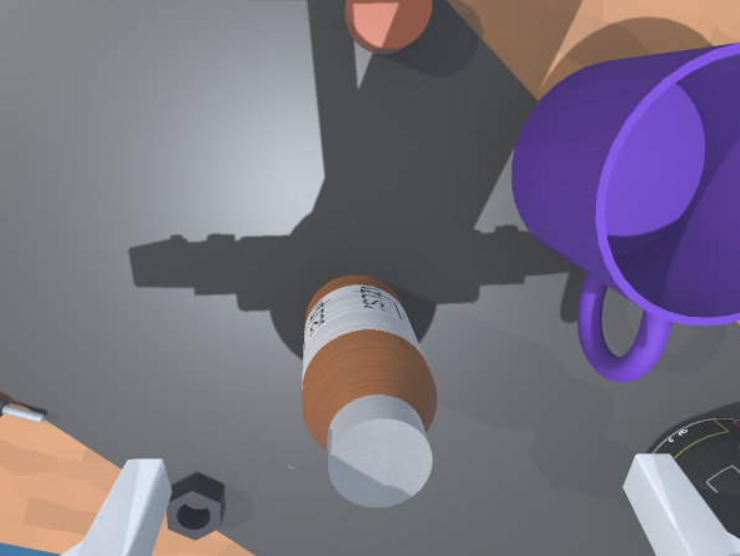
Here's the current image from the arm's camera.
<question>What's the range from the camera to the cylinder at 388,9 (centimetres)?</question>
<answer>19.5 cm</answer>
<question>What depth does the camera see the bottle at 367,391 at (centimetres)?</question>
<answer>16.6 cm</answer>
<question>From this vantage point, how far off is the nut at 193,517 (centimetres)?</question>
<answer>27.5 cm</answer>
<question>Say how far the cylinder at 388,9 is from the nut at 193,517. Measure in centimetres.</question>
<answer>25.1 cm</answer>
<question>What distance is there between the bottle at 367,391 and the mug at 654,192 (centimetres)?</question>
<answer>16.8 cm</answer>
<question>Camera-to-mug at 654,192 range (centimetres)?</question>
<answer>24.6 cm</answer>
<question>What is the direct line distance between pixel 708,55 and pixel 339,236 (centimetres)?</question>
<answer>14.7 cm</answer>
